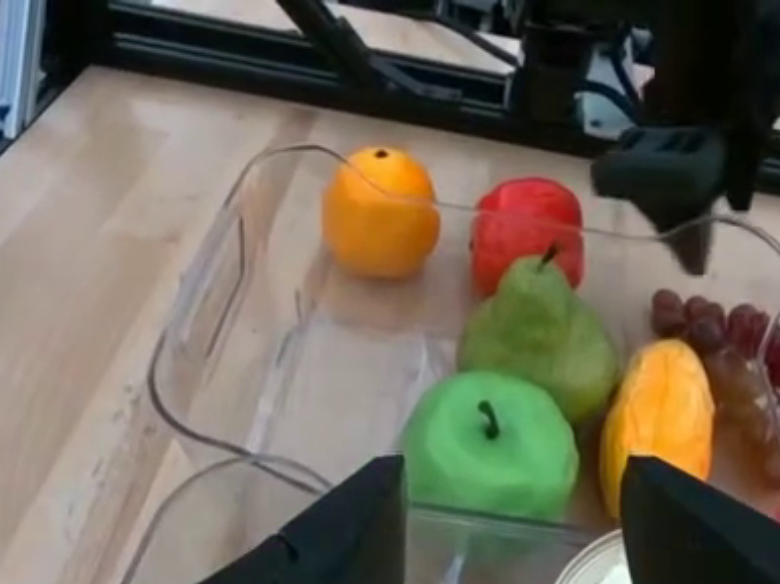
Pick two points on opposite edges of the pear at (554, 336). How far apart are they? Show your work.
Real size ≈ 7.1 cm
Opposite edges: (481, 301), (617, 367)
Apparent size = √((617 - 481)² + (367 - 301)²) = 151 px
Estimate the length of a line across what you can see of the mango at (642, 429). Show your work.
Real size ≈ 4.9 cm
Opposite edges: (603, 429), (712, 429)
Apparent size = 712 - 603 = 109 px
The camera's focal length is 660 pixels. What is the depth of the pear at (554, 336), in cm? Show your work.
Depth = focal length × real size / apparent size = 660 × 7.1 / 151 = 31.0 cm
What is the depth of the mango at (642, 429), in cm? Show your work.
Depth = focal length × real size / apparent size = 660 × 4.9 / 109 = 29.7 cm
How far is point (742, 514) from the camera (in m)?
0.081
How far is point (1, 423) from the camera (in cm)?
30.8
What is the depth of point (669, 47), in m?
0.307
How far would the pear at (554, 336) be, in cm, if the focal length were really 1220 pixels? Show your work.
Depth = focal length × real size / apparent size = 1220 × 7.1 / 151 = 57.4 cm
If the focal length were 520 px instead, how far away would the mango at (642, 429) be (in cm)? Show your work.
Depth = focal length × real size / apparent size = 520 × 4.9 / 109 = 23.4 cm
